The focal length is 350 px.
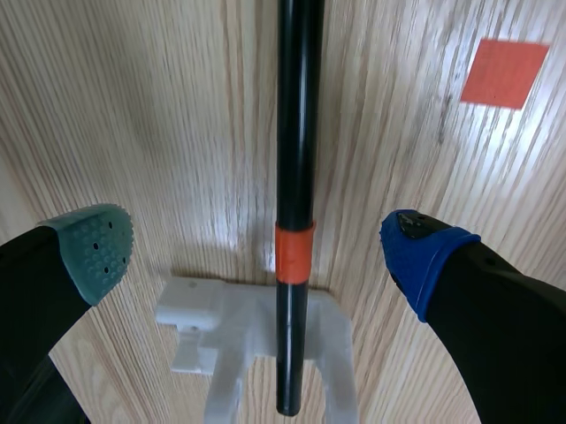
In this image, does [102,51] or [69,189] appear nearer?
[102,51]

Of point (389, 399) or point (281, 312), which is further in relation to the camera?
point (389, 399)

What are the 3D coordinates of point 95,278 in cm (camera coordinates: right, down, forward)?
(-5.5, 2.0, 9.7)

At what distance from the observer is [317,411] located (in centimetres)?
22.5

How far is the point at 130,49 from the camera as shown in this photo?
10.6 cm

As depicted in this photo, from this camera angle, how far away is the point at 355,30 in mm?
100

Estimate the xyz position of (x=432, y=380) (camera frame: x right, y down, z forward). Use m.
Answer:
(0.082, 0.097, 0.195)

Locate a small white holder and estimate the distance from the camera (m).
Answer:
[266,339], 0.149 m

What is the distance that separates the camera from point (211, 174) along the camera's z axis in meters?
0.129

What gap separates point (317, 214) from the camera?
13.7 cm

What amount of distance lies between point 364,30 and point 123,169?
97 millimetres

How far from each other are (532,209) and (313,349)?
102mm

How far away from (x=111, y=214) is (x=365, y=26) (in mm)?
93

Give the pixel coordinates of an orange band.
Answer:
(294, 252)

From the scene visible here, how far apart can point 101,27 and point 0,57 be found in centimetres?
3.7

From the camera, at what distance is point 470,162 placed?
120 millimetres

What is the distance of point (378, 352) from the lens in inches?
7.25

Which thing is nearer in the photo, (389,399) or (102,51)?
(102,51)

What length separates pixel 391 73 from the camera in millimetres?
106
